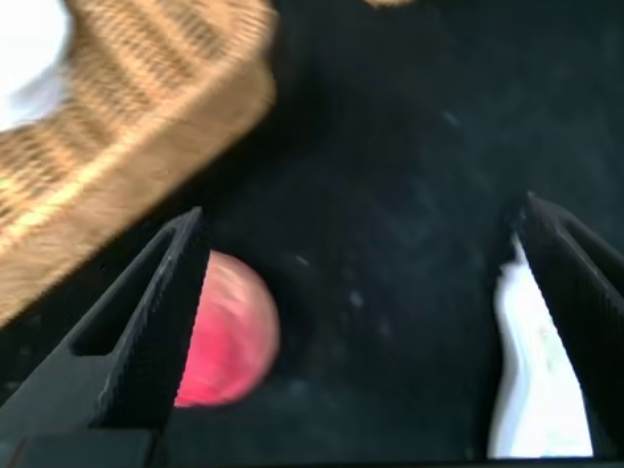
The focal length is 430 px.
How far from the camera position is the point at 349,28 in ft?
0.81

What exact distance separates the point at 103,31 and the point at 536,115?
0.817 feet

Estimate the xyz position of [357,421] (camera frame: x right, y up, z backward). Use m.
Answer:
(0.024, -0.096, -0.218)

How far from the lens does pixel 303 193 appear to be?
0.23 meters

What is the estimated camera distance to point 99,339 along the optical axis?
0.275 ft

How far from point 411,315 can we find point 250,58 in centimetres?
14.9

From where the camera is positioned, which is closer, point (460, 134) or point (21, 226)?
point (21, 226)

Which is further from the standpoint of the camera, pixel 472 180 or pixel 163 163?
pixel 472 180

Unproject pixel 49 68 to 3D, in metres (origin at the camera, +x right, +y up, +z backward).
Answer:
(-0.138, 0.087, -0.228)

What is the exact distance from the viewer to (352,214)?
0.763 ft

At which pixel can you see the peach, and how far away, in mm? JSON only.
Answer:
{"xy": [221, 348], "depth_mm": 162}

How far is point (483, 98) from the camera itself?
24.6 cm

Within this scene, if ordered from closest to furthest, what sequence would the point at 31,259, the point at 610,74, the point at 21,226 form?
the point at 21,226 → the point at 31,259 → the point at 610,74

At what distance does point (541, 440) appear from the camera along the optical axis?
0.627ft

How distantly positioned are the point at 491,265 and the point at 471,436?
0.09 m

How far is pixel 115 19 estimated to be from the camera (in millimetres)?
234

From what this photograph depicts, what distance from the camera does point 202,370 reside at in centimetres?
16.0

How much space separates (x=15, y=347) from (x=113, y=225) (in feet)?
0.26
